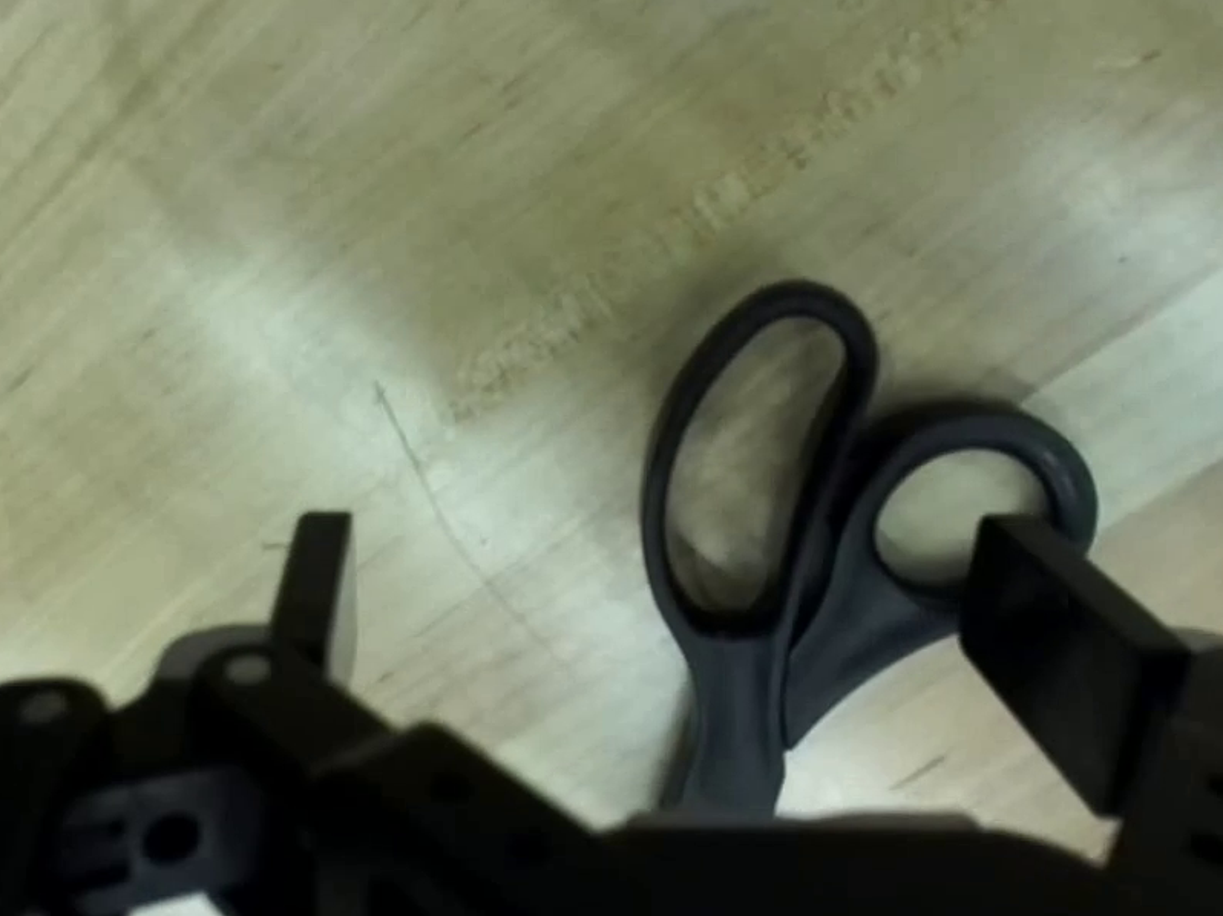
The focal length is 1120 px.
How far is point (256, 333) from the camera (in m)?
0.205
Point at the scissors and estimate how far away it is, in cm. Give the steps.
Pixel: (741, 713)
Opposite edges: (668, 393), (895, 662)
Span in pixels = sqrt((895 - 668)^2 + (662 - 393)^2) = 352 px
Real span ≈ 6.3 cm
Distance = focal length * real span / span in pixels = 1120 * 6.3 / 352 = 20.0 cm
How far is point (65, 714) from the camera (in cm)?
10.3
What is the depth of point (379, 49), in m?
0.186
